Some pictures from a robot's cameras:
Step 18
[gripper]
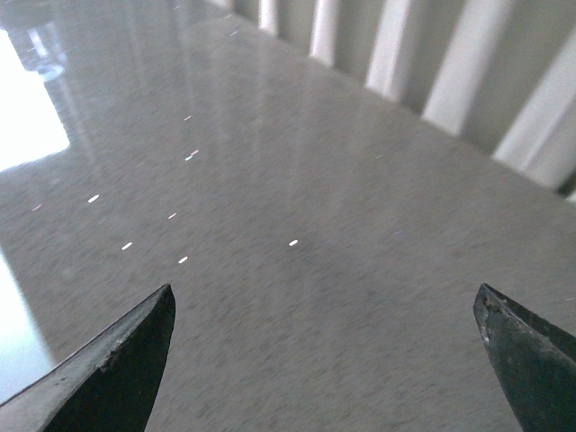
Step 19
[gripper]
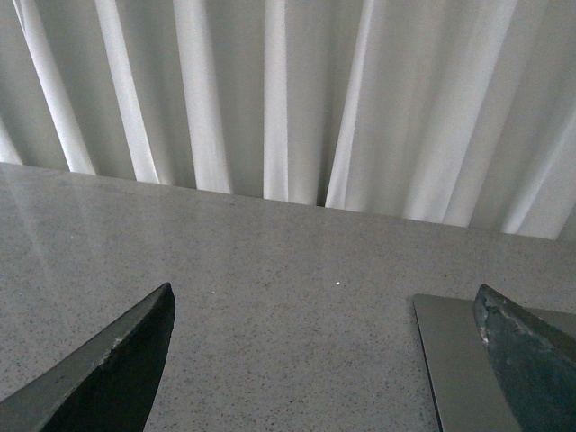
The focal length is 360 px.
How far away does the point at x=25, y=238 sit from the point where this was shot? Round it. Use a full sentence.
The camera is separated from the point at x=25, y=238 by 59 centimetres.
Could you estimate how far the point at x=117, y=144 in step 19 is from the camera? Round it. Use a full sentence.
The point at x=117, y=144 in step 19 has a depth from the camera of 77 centimetres.
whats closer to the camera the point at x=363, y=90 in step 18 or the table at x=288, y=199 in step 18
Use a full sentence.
Of the point at x=363, y=90 in step 18 and the table at x=288, y=199 in step 18, the one in front from the camera's view is the table at x=288, y=199 in step 18.
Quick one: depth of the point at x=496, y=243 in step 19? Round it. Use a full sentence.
The depth of the point at x=496, y=243 in step 19 is 64 centimetres.
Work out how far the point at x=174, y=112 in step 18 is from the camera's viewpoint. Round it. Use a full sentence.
The range from the camera to the point at x=174, y=112 in step 18 is 57 centimetres.
